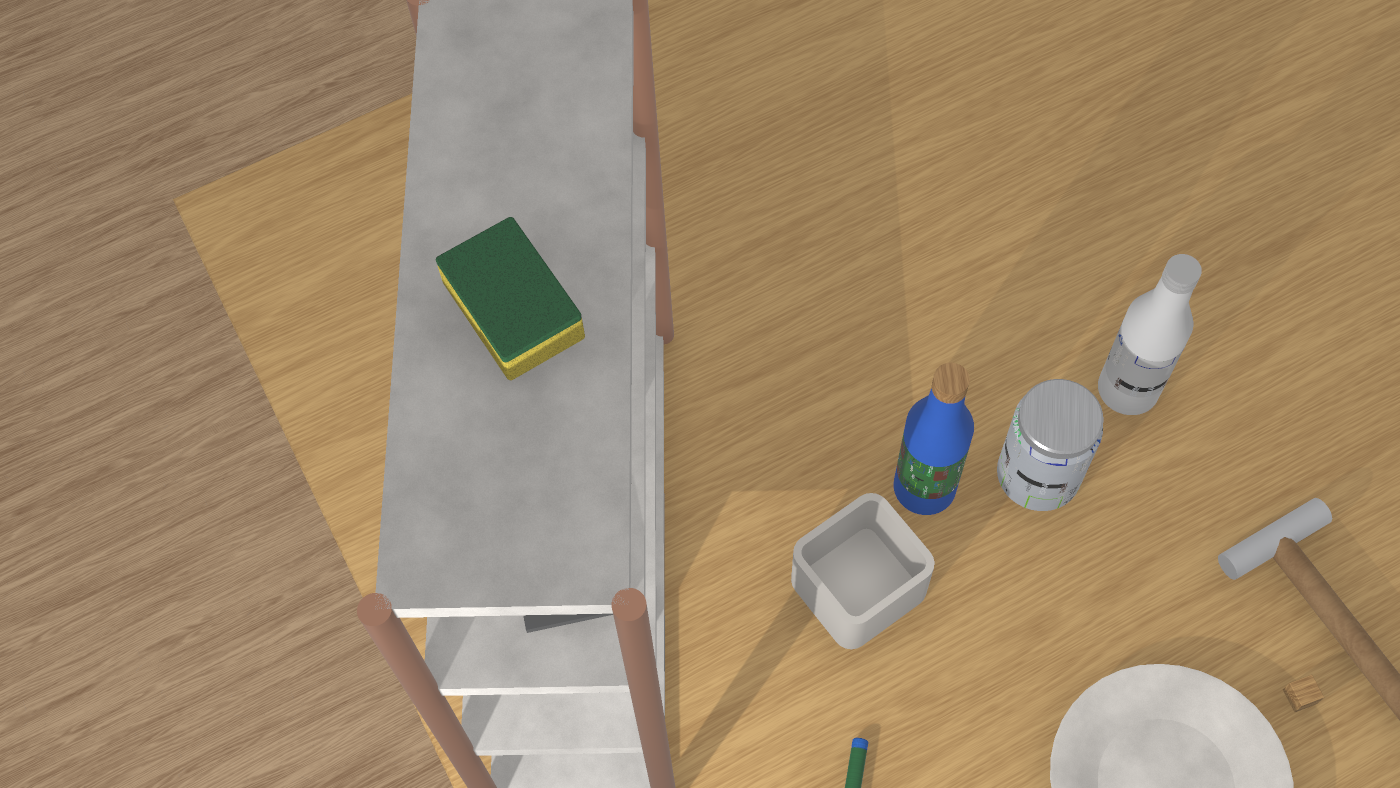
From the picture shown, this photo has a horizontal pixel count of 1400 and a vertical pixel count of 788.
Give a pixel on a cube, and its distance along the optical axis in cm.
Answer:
(1303, 693), 150.6 cm

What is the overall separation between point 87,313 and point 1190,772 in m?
1.806

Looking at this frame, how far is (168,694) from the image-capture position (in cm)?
232.7

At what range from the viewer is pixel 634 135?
1.373 meters

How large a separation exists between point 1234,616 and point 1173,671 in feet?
0.302

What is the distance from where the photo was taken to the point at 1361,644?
1521 millimetres

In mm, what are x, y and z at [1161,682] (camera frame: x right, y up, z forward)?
(412, -257, 1518)

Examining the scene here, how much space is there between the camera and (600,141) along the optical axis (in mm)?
1164

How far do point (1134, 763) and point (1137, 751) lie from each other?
0.011 m

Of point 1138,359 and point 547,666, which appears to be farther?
point 1138,359

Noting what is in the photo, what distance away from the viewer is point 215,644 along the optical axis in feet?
7.731

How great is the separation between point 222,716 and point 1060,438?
4.347 ft

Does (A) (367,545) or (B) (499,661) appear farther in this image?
(A) (367,545)

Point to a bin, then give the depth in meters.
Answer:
(861,570), 1.585 meters

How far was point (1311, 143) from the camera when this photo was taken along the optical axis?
1.783 meters

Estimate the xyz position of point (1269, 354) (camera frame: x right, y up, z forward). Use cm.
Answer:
(56.1, 3.9, 167.7)

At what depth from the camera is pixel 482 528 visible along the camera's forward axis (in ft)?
3.422

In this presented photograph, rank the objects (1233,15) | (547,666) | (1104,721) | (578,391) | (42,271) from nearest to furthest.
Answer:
(578,391)
(547,666)
(1104,721)
(1233,15)
(42,271)

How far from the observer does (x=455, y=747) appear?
1.284 meters
